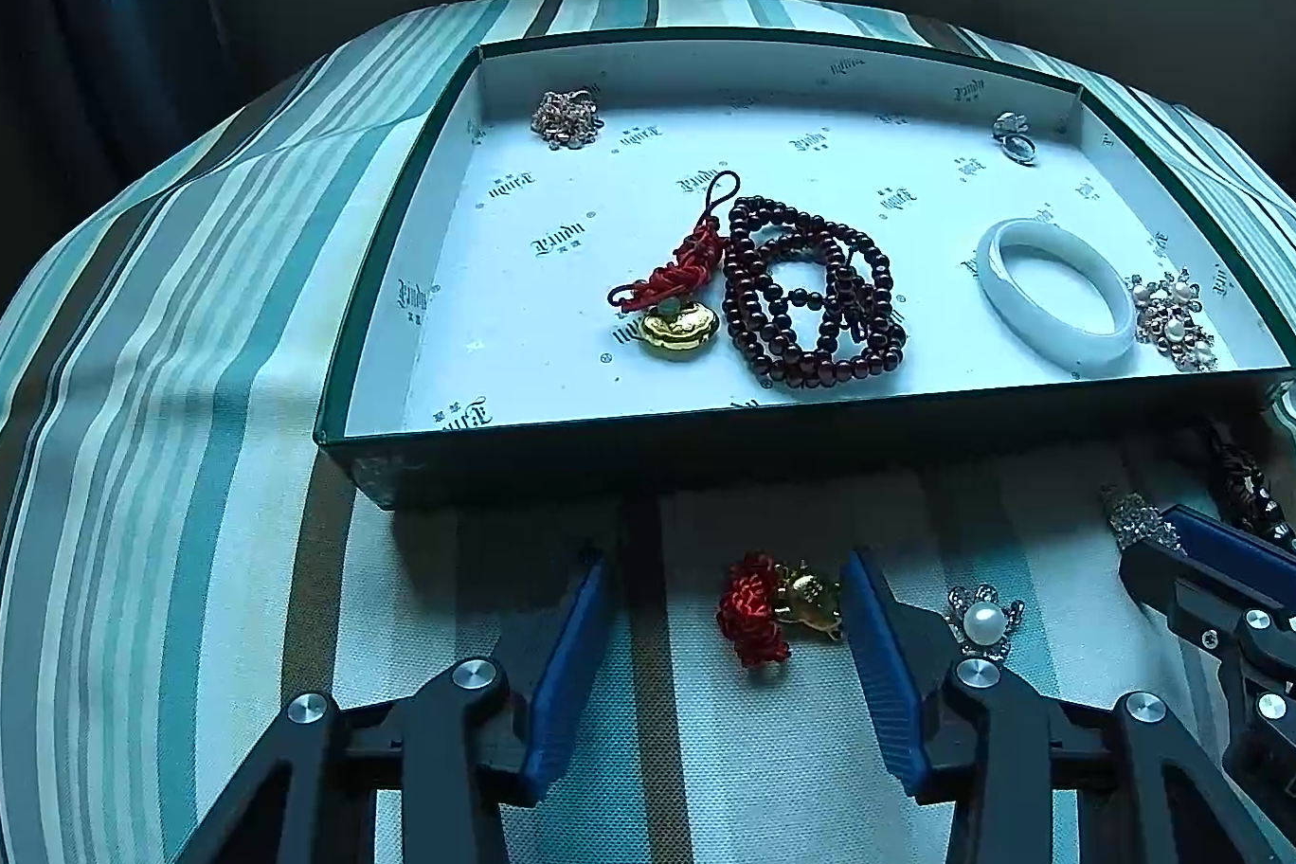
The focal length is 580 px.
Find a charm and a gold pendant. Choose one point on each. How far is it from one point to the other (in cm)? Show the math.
Charm: pixel (983, 625), depth ≈ 12.1 cm
Gold pendant: pixel (673, 330), depth ≈ 15.9 cm
Difference in the image plane ≈ 10.4 cm
Depth difference = 15.9 - 12.1 = 3.8 cm
Straight-line distance = sqrt(difference in the image plane^2 + depth difference^2) = sqrt(10.4^2 + 3.8^2) = 11.1 cm
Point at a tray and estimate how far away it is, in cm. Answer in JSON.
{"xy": [483, 373], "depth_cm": 15.3}
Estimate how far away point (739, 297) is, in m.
0.16
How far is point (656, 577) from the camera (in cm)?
13.0
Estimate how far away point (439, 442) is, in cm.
10.5
